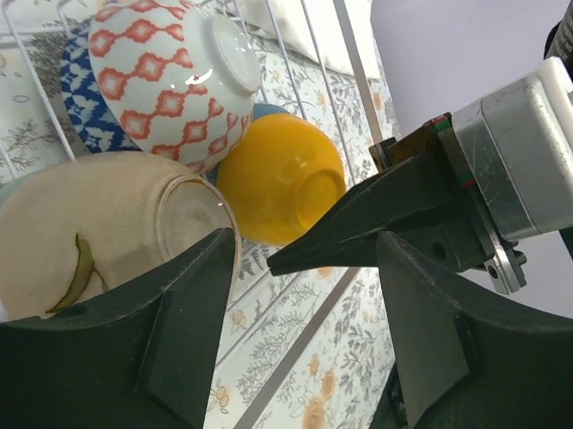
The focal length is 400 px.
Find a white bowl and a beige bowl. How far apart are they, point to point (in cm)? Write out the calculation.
White bowl: pixel (176, 68), depth ≈ 20.5 cm
Beige bowl: pixel (124, 211), depth ≈ 16.0 cm
Offset across the image ≈ 7.2 cm
Depth offset = 20.5 − 16.0 = 4.5 cm
Distance = √(offset across the image² + depth offset²) = √(7.2² + 4.5²) = 8.5 cm
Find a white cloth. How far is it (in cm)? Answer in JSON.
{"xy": [335, 52], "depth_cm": 52.7}
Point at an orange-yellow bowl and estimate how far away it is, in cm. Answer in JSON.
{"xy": [281, 179], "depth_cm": 28.0}
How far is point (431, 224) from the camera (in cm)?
16.8
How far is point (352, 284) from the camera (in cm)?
51.9
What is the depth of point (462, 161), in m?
0.156
